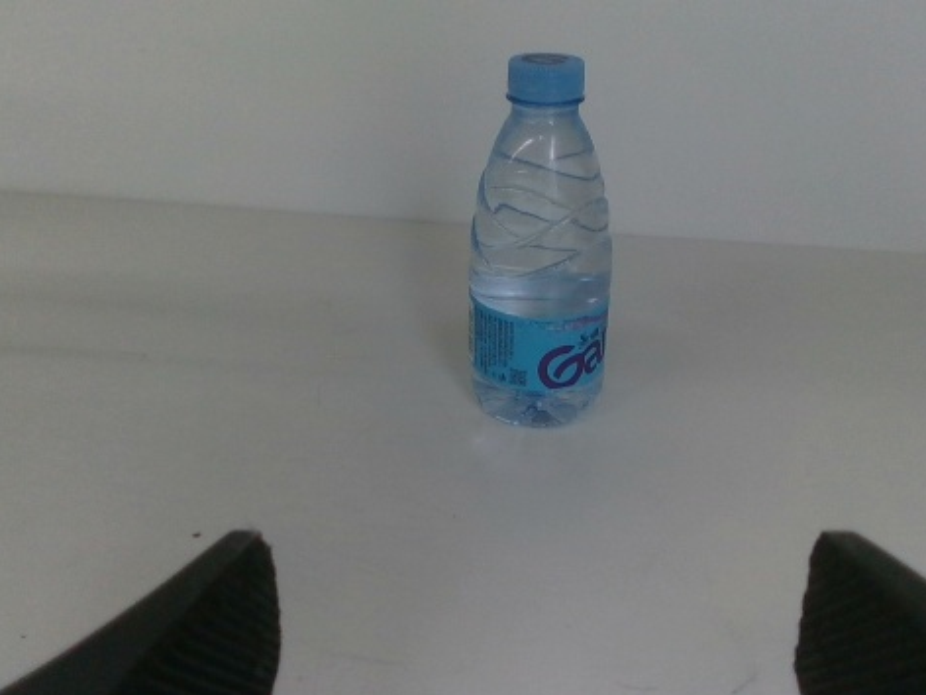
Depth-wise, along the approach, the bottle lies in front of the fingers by 27 centimetres.
